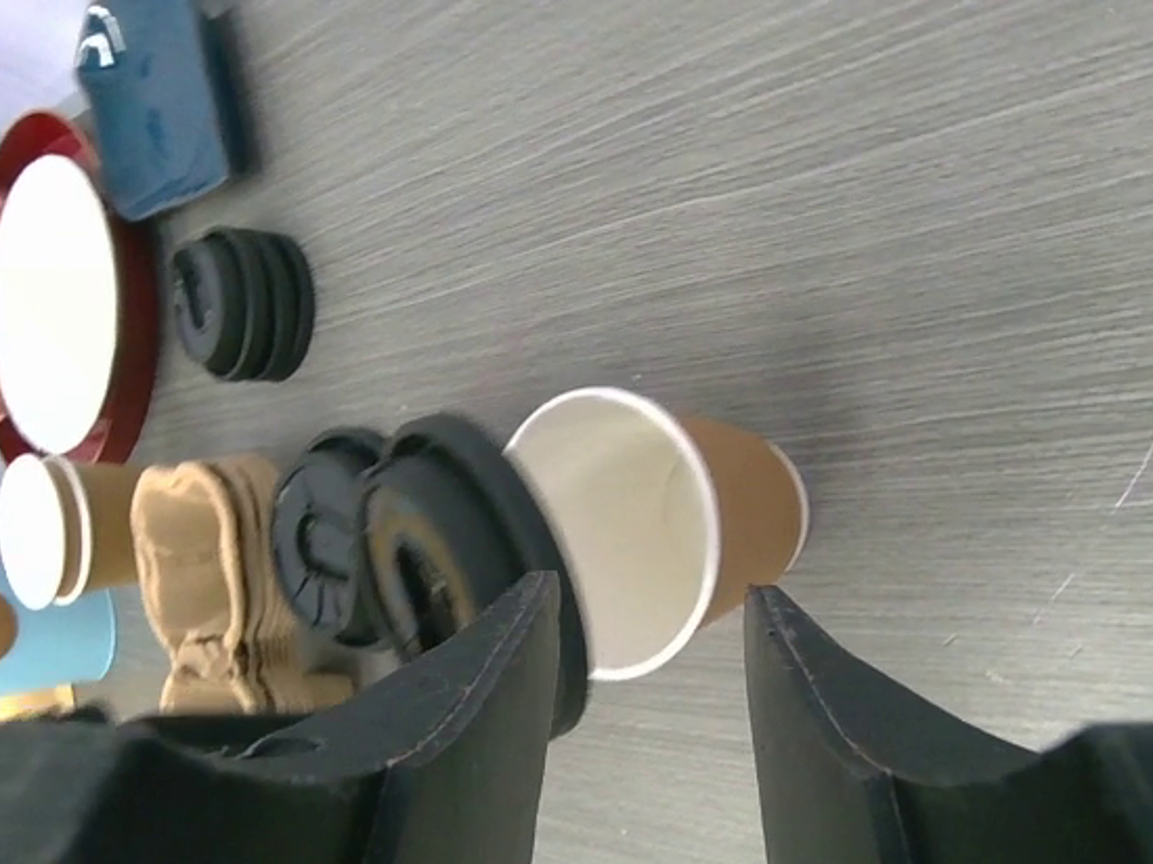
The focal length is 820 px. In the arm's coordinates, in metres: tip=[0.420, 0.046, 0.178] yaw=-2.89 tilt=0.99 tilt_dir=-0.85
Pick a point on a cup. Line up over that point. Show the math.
Cup: pixel (671, 512)
Spot straight below the gripper: (925, 545)
Gap right in the picture ≈ -0.103 m
Gap up in the picture ≈ 0.008 m
Picture right, in the arm's axes = (cos(yaw), sin(yaw)) = (cos(-2.89), sin(-2.89)) = (-0.969, -0.249)
Picture up, in the arm's axes = (-sin(yaw), cos(yaw)) = (0.249, -0.969)
Move = gap right × picture right + gap up × picture up = -0.103 × (-0.969, -0.249) + 0.008 × (0.249, -0.969) = (0.102, 0.018) m
New position = tip + move = (0.420, 0.046) + (0.102, 0.018) = (0.522, 0.064) m
Length of the move = √(0.102² + 0.018²) = 0.104 m
Already lined up (within 0.02 m)? 0.104 ≥ 0.02, so no
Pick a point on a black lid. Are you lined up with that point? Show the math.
Black lid: pixel (313, 533)
Spot straight below the gripper: (925, 545)
Gap right in the picture ≈ -0.204 m
Gap up in the picture ≈ 0.000 m
Picture right, in the arm's axes = (cos(yaw), sin(yaw)) = (cos(-2.89), sin(-2.89)) = (-0.969, -0.249)
Picture up, in the arm's axes = (-sin(yaw), cos(yaw)) = (0.249, -0.969)
Move = gap right × picture right + gap up × picture up = -0.204 × (-0.969, -0.249) + 0.000 × (0.249, -0.969) = (0.198, 0.051) m
New position = tip + move = (0.420, 0.046) + (0.198, 0.051) = (0.618, 0.097) m
Length of the move = √(0.198² + 0.051²) = 0.204 m
Lined up (within 0.02 m)? 0.204 ≥ 0.02, so no
